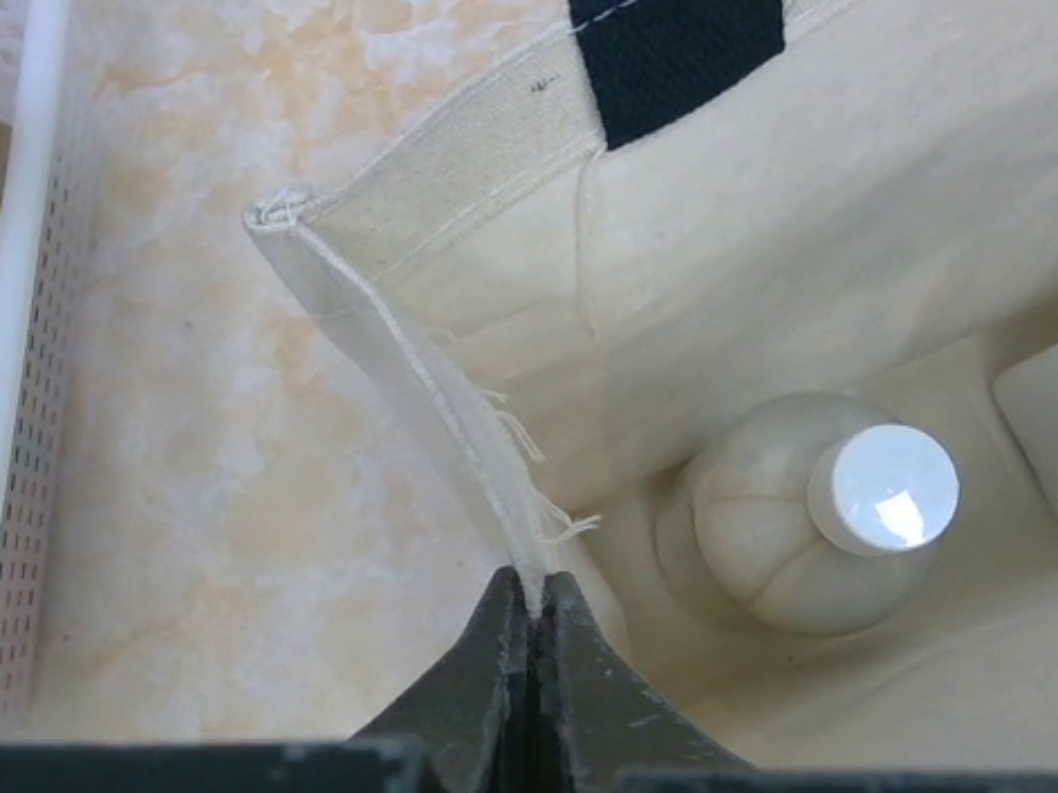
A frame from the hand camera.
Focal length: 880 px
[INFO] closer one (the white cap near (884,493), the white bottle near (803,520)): The white cap
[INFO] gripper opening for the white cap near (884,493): 3.4 cm
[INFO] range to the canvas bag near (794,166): 21.1 cm
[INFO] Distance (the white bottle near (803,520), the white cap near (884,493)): 3.5 cm
